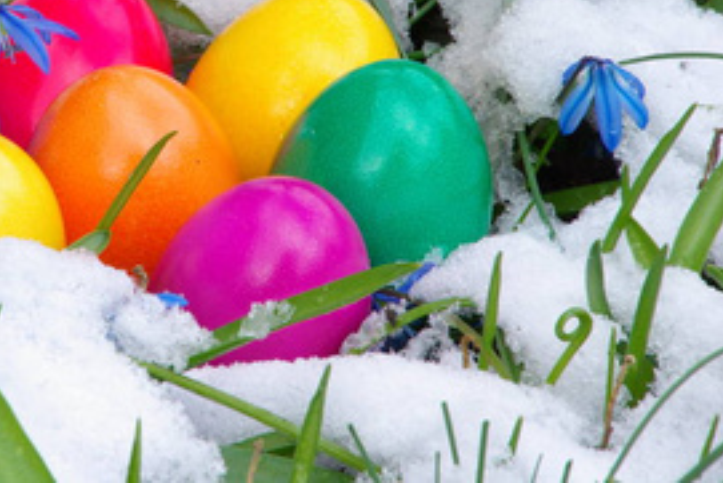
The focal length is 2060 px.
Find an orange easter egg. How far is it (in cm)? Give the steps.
Pixel: (118, 145)
Endpoints: (62, 94), (196, 212)
Size in pixels = √((196 − 62)² + (212 − 94)²) = 179 px
Physical size ≈ 4.0 cm
Distance from the camera = focal length × physical size / size in pixels = 2060 × 4.0 / 179 = 46.0 cm
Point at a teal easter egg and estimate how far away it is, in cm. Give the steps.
Pixel: (396, 158)
Endpoints: (321, 94), (481, 236)
Size in pixels = √((481 − 321)² + (236 − 94)²) = 214 px
Physical size ≈ 4.8 cm
Distance from the camera = focal length × physical size / size in pixels = 2060 × 4.8 / 214 = 46.2 cm
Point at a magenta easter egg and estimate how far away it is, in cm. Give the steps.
Pixel: (268, 262)
Endpoints: (164, 254), (369, 268)
Size in pixels = √((369 − 164)² + (268 − 254)²) = 205 px
Physical size ≈ 4.3 cm
Distance from the camera = focal length × physical size / size in pixels = 2060 × 4.3 / 205 = 43.2 cm
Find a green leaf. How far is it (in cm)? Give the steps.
Pixel: (305, 308)
Endpoints: (188, 364), (420, 265)
Size in pixels = √((420 − 188)² + (364 − 265)²) = 252 px
Physical size ≈ 5.1 cm
Distance from the camera = focal length × physical size / size in pixels = 2060 × 5.1 / 252 = 41.7 cm
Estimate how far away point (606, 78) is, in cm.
46.9
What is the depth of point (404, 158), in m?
0.46
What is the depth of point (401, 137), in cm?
46.0
